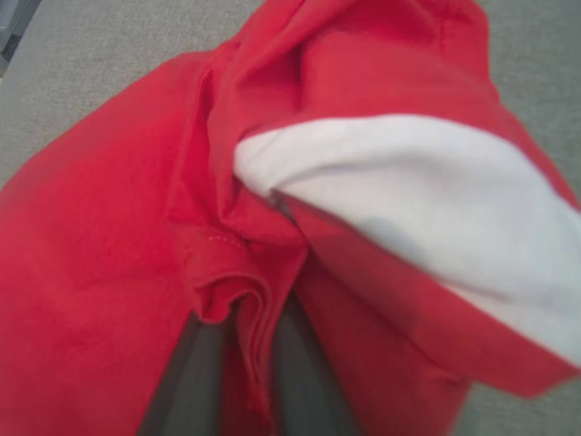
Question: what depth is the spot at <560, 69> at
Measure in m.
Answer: The spot at <560, 69> sits about 0.154m away.

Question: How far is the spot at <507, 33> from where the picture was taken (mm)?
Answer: That's 159mm.

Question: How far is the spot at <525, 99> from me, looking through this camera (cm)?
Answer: Depth: 14.7cm.

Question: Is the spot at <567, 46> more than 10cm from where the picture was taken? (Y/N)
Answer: Y

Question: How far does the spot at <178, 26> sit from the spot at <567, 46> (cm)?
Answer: The distance is about 19.8cm.

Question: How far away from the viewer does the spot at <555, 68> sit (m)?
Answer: Roughly 0.154m.

